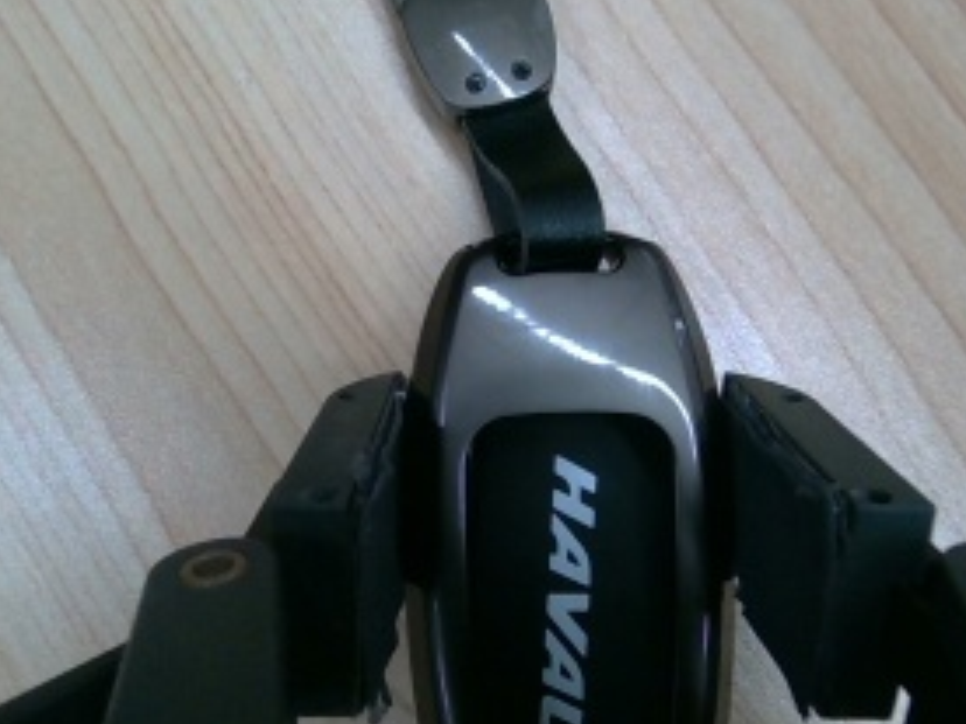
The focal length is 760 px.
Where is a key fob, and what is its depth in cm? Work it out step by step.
Location: (568, 613)
Edges: (412, 527), (706, 519)
Apparent size = sqrt((706 - 412)^2 + (527 - 519)^2) = 294 px
Real size ≈ 3.2 cm
Distance = focal length * real size / apparent size = 760 * 3.2 / 294 = 8.3 cm
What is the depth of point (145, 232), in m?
0.113
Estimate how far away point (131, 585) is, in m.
0.110
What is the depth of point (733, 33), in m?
0.115
